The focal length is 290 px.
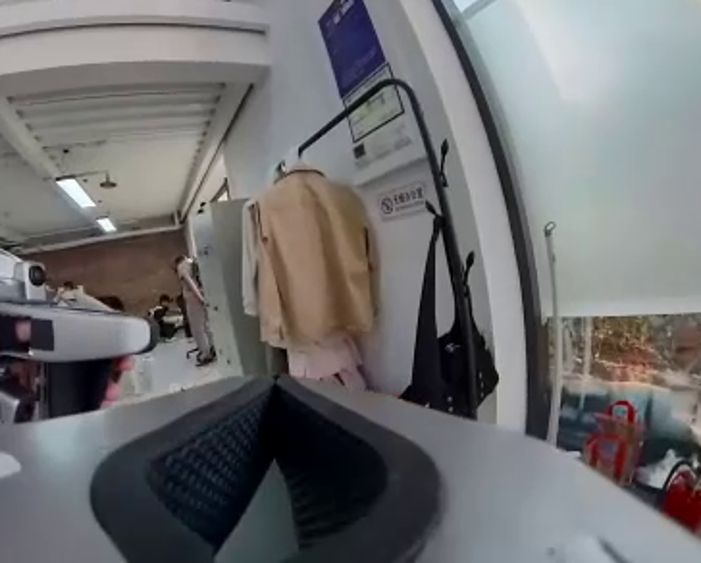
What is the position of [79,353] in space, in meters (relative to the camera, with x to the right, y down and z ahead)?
(-0.158, 0.051, 0.129)

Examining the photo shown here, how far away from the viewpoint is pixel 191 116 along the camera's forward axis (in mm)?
2277

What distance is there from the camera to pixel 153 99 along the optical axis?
5.869ft

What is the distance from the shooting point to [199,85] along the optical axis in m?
1.856

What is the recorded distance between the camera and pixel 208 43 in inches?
51.97

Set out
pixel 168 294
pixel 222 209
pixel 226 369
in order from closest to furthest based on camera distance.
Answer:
pixel 222 209 < pixel 226 369 < pixel 168 294

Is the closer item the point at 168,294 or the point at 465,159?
the point at 465,159

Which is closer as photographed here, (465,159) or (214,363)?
(465,159)

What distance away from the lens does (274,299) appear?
114.2 cm

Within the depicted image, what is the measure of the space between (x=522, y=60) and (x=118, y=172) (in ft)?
13.932

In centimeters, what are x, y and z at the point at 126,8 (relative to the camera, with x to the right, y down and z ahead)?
(-121.9, -154.9, 89.3)

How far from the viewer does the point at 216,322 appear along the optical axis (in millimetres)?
2273

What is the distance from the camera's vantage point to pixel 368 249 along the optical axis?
130.1 centimetres

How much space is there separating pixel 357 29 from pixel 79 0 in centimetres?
163.8

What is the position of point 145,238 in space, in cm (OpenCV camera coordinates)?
(-394.6, -74.8, 470.4)

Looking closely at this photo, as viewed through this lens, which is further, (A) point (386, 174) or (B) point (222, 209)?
(B) point (222, 209)

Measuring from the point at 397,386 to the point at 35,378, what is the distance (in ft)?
4.627

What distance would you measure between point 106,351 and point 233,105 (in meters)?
2.612

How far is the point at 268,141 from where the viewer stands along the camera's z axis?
1.828 meters

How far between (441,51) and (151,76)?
168.4 centimetres

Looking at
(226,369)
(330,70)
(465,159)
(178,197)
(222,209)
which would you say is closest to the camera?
(465,159)

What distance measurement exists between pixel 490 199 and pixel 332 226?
2.040 feet

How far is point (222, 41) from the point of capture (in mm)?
1370
